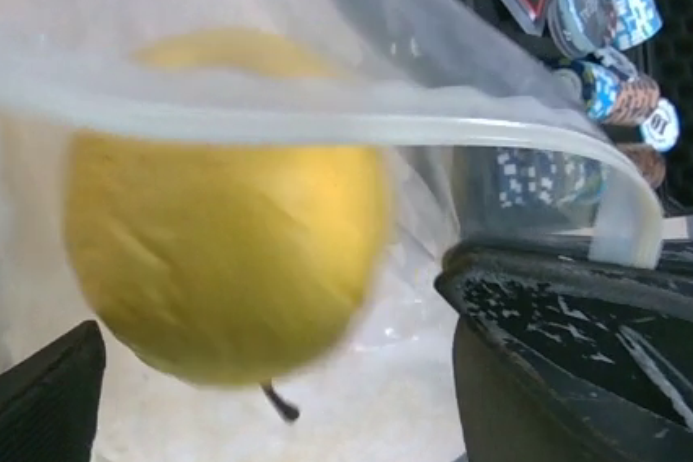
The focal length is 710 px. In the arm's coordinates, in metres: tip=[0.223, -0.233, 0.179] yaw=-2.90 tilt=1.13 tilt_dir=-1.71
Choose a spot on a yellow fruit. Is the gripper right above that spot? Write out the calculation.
Yellow fruit: at (226, 238)
Going straight down, the gripper lands at: (283, 333)
Offset right in the image: about -0.020 m
Offset up in the image: about 0.018 m
Image right, in the arm's axes = (cos(yaw), sin(yaw)) = (cos(-2.90), sin(-2.90)) = (-0.971, -0.239)
Image up, in the arm's axes = (-sin(yaw), cos(yaw)) = (0.239, -0.971)
Move = offset right * image right + offset up * image up = -0.020 * (-0.971, -0.239) + 0.018 * (0.239, -0.971) = (0.024, -0.013) m
Target = tip + move = (0.223, -0.233) + (0.024, -0.013) = (0.247, -0.246) m
Length of the move = sqrt(0.024^2 + (-0.013)^2) = 0.027 m
Lined up (within 0.02 m)? 0.027 >= 0.02, so no
